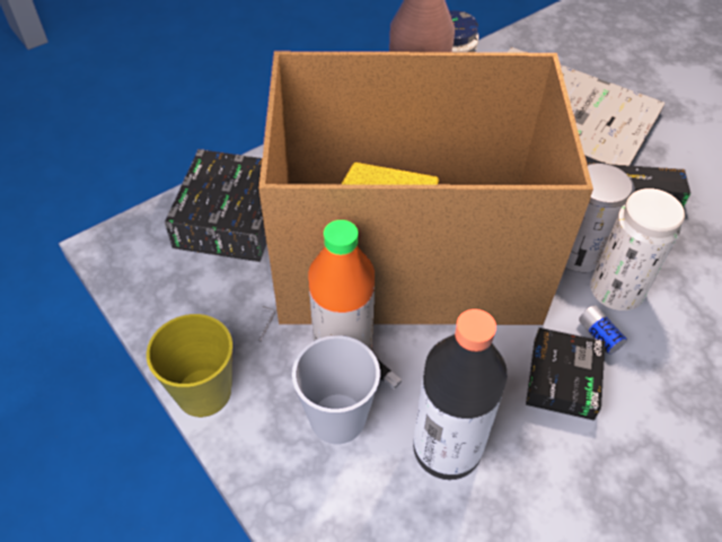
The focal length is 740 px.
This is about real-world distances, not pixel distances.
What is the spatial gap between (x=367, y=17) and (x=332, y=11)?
0.120m

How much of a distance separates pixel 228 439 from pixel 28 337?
110.9cm

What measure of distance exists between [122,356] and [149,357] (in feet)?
3.271

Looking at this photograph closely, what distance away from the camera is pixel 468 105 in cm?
83.4

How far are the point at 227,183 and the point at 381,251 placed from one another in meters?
0.263

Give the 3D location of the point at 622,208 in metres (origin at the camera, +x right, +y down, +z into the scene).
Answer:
(0.275, -0.066, 0.778)

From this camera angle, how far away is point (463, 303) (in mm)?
802

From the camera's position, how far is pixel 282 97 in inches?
32.36

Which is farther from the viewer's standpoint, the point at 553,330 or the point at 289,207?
the point at 553,330

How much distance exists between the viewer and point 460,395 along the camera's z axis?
23.53 inches

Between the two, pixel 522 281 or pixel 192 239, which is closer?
pixel 522 281

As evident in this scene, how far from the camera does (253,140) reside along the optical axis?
207.2cm

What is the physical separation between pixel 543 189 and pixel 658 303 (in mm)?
288

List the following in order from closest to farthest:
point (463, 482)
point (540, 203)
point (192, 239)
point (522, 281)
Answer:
point (540, 203)
point (463, 482)
point (522, 281)
point (192, 239)

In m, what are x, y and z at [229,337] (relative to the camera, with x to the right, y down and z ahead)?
(-0.128, 0.064, 0.720)

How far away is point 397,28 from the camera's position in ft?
2.789

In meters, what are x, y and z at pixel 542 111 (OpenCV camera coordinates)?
(0.203, -0.179, 0.826)

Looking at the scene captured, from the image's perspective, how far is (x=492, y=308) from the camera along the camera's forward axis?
2.659 ft

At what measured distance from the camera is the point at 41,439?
1.518 m

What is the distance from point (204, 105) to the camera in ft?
7.091

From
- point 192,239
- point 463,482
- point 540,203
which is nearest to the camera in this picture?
point 540,203

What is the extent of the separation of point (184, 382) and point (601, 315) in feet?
1.507
